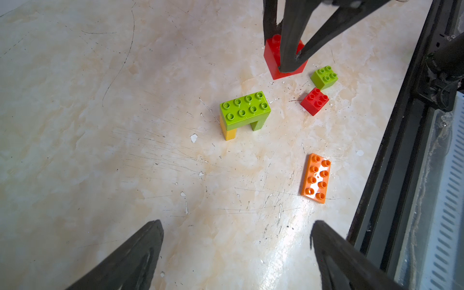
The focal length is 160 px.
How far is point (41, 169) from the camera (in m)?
0.23
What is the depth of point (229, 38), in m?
0.33
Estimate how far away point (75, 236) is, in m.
0.21
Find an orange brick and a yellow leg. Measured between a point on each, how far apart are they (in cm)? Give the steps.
Orange brick: at (318, 170), depth ≈ 24.1 cm
Yellow leg: at (229, 134), depth ≈ 24.1 cm
Offset across the image ≈ 14.0 cm
Depth offset = 24.1 − 24.1 = 0.0 cm
Straight-line distance = √(offset across the image² + depth offset²) = √(14.0² + 0.0²) = 14.0 cm
